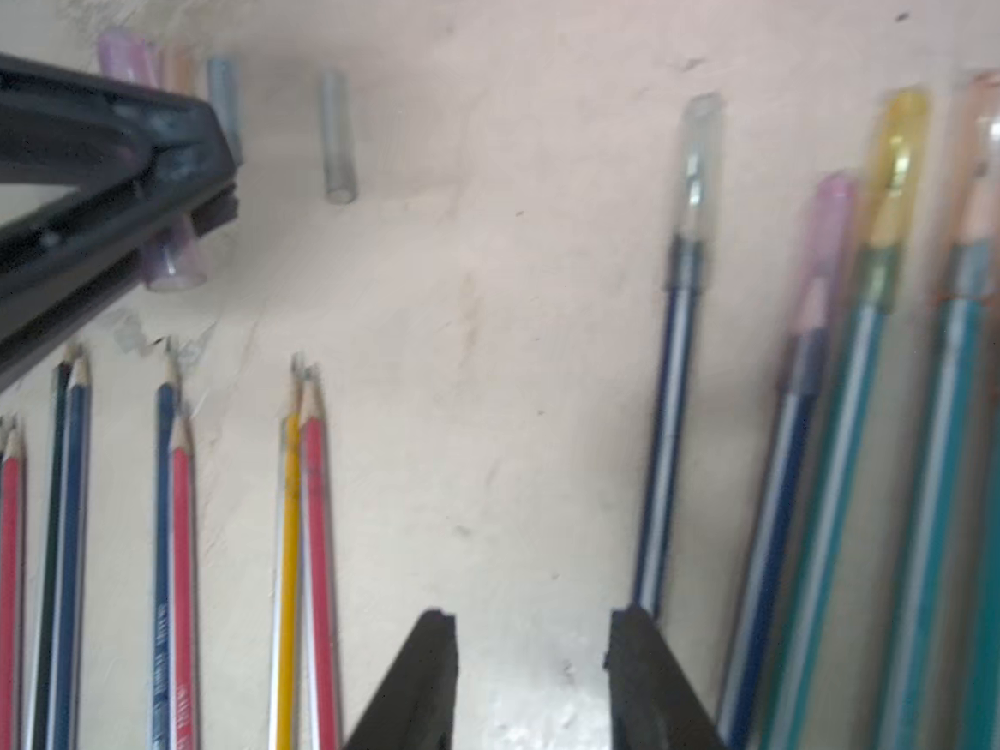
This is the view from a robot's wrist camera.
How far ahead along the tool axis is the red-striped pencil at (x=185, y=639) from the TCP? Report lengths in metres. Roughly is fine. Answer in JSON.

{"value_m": 0.06}

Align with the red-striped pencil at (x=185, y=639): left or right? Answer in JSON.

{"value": "left"}

